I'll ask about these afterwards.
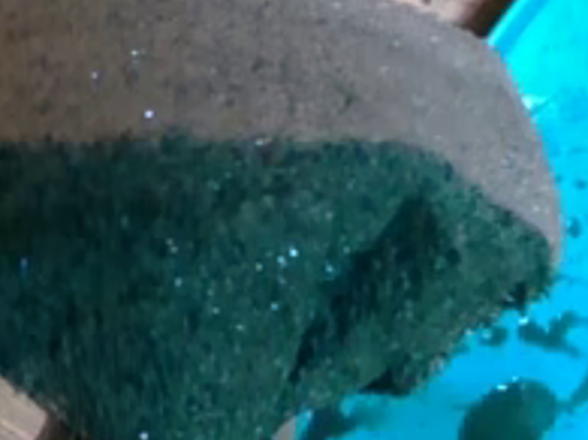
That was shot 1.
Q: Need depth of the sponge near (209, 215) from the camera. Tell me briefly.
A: Roughly 0.066 m from the viewpoint.
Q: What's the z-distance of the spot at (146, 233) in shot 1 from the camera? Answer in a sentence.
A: The spot at (146, 233) in shot 1 sits about 0.066 m away.
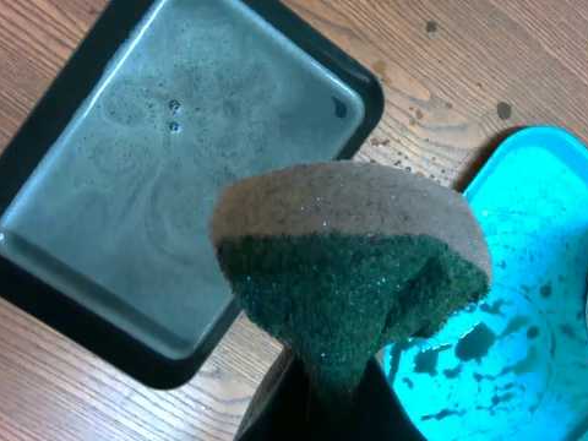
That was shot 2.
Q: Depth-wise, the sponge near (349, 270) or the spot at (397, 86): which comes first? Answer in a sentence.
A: The sponge near (349, 270) is nearer.
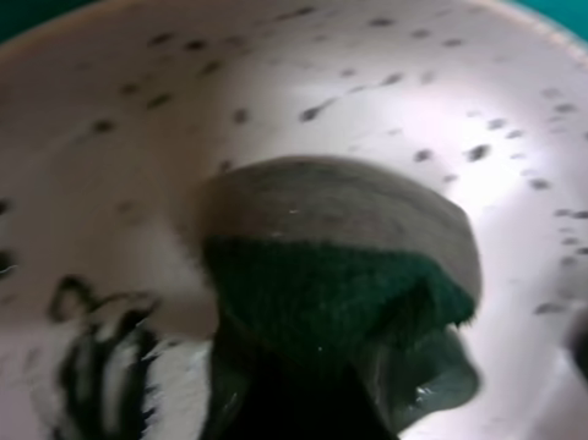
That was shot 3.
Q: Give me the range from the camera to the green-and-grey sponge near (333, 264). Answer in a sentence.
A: The camera is 0.090 m from the green-and-grey sponge near (333, 264).
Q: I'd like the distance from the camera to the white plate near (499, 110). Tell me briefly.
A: 0.083 m.
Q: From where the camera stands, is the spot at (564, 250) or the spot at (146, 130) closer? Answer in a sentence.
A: The closer one is the spot at (146, 130).
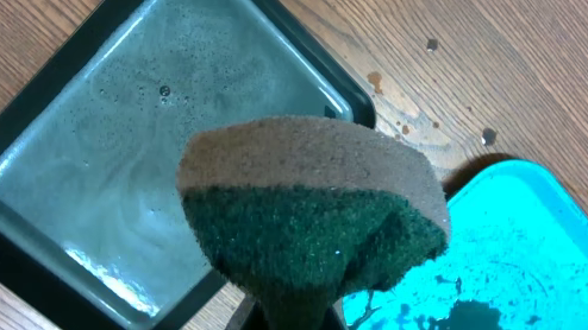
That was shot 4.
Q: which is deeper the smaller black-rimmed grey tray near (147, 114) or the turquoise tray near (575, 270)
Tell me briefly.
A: The turquoise tray, by depth.
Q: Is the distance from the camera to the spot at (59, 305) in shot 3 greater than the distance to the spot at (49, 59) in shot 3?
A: Yes.
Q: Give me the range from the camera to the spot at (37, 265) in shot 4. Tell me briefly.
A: Close to 0.287 m.
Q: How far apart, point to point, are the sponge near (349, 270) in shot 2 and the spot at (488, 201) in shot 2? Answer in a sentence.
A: It's about 0.292 m.
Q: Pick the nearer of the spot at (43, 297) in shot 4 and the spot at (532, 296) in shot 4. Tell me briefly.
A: The spot at (43, 297) in shot 4, it seems.
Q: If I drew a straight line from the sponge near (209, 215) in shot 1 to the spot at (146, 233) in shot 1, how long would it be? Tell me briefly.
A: roughly 0.004 m
